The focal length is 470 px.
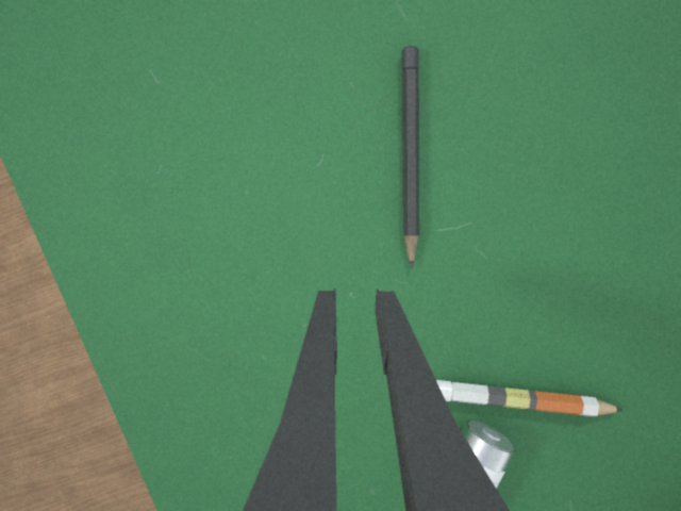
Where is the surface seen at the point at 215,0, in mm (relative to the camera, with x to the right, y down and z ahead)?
(-61, -124, 227)

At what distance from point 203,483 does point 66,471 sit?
128.1 centimetres

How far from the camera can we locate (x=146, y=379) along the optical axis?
25.4 cm

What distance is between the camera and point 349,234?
23.7 centimetres

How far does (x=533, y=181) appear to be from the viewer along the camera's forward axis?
0.228 metres

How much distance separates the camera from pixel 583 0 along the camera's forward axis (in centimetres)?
21.7

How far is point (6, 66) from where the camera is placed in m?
0.237

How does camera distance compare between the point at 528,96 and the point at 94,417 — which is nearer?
the point at 528,96

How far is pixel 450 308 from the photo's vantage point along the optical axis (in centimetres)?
23.9

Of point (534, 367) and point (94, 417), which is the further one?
point (94, 417)

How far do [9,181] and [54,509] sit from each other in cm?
88.6

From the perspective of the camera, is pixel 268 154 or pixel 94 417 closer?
pixel 268 154

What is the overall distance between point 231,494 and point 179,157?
0.185 m

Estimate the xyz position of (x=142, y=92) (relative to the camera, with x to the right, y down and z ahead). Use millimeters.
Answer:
(-100, -82, 235)

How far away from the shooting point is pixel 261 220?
23.9 cm

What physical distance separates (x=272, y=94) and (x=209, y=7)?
5.1cm

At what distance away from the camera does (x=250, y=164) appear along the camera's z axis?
23.6 centimetres
